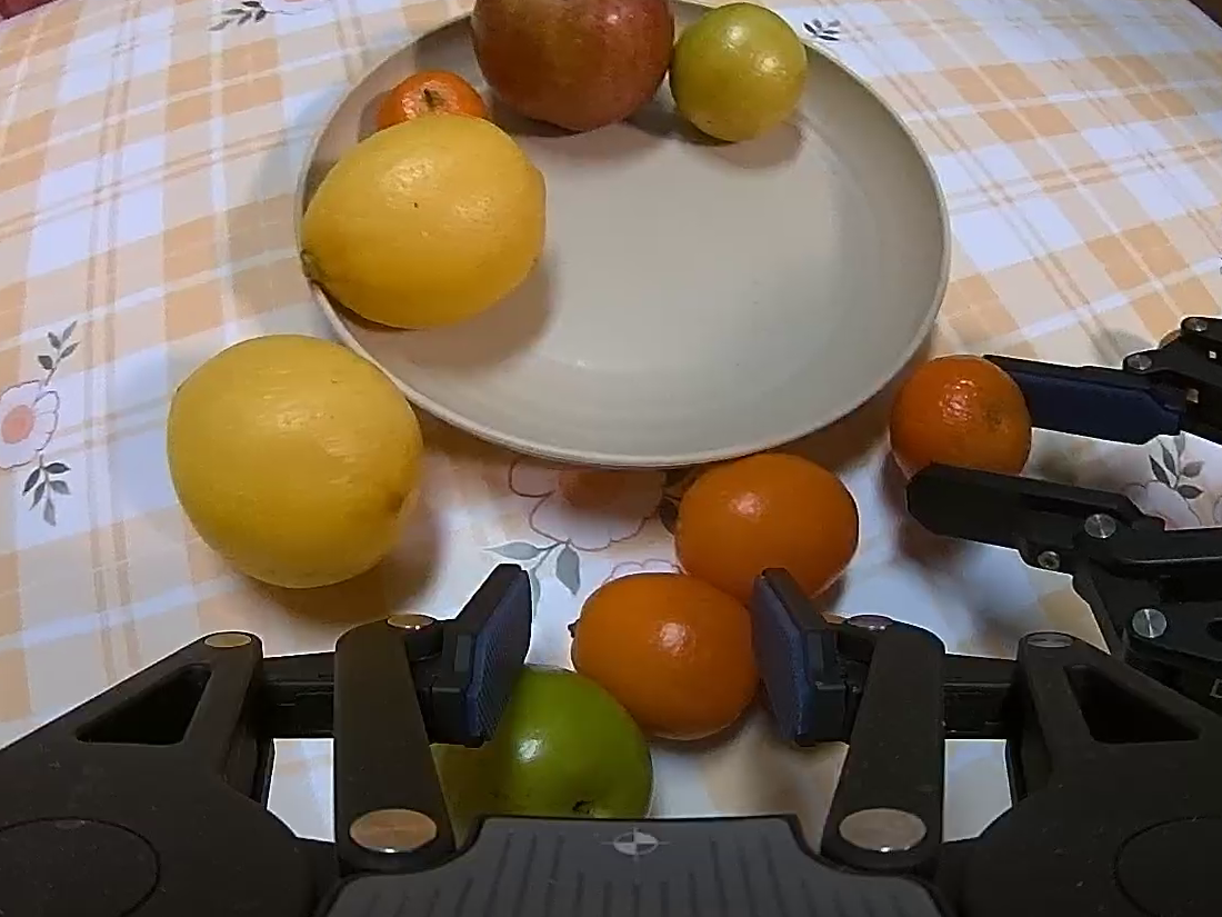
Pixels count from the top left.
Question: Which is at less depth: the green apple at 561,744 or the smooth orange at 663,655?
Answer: The closer one is the green apple.

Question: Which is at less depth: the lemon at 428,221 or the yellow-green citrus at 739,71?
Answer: The closer one is the lemon.

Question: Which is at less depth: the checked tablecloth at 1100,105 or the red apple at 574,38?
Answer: The closer one is the red apple.

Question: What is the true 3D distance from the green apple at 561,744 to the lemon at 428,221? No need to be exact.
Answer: 5in or so.

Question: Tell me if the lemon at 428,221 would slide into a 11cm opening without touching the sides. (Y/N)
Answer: Y.

